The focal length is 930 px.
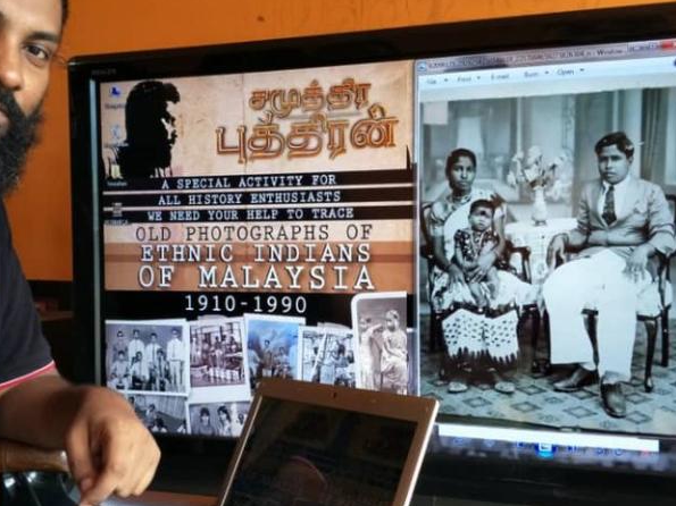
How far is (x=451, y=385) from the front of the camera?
1.18m

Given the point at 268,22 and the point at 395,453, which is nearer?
the point at 395,453

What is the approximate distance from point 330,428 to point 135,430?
24cm

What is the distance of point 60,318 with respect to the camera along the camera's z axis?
1.63 metres

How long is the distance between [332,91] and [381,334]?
326mm

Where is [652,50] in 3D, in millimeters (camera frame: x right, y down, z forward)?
(364, -235, 1097)

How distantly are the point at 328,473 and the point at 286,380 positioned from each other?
0.15 meters

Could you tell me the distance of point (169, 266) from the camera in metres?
1.32

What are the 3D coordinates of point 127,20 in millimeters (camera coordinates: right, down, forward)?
(-394, -435, 1731)

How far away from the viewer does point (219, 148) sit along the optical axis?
1.29m

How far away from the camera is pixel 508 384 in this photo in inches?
45.4

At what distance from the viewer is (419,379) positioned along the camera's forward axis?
1194 millimetres

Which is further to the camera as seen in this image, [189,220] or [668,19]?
[189,220]

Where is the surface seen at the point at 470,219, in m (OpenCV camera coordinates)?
(0.16, -0.04, 1.17)

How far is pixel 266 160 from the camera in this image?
4.16 feet

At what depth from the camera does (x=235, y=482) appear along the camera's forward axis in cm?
105

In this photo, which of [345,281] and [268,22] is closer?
[345,281]

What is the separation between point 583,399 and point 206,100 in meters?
0.64

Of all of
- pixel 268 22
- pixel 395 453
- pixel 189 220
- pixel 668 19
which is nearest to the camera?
pixel 395 453

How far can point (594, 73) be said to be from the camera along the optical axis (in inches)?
44.0

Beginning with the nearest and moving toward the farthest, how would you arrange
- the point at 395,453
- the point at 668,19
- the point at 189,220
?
1. the point at 395,453
2. the point at 668,19
3. the point at 189,220

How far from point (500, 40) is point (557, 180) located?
0.18 m

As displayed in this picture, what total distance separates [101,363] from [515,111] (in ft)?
2.25
